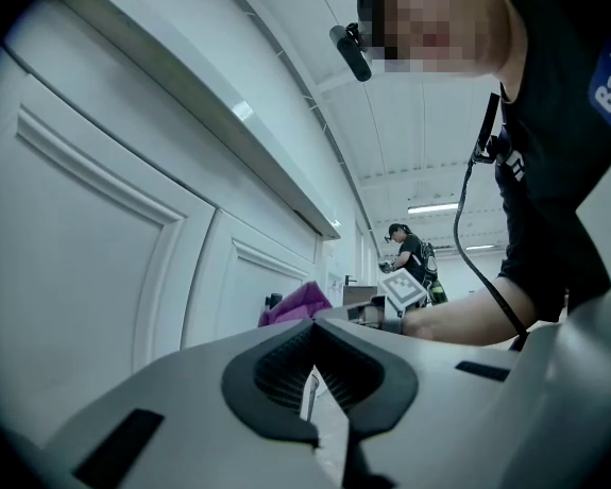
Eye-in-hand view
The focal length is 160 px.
The straight-line distance between the surface at x=323, y=140 and the surface at x=180, y=286 is 2.39m.
From the viewpoint of this photo, the surface at x=363, y=333 is 0.08m away.
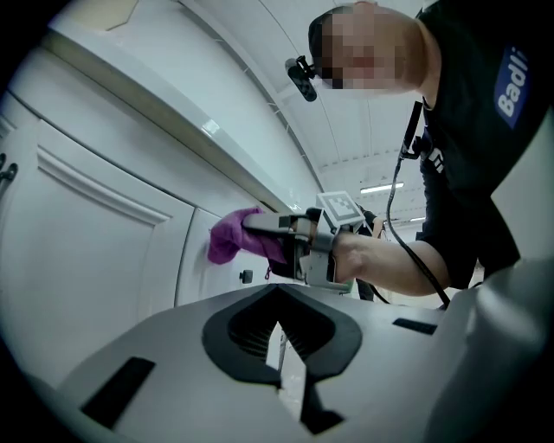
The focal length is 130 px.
The straight-line distance between the surface at x=295, y=259 and the surface at x=256, y=140 is 1.37m.
From the viewpoint of this photo, the surface at x=256, y=140 is 1.21m away.
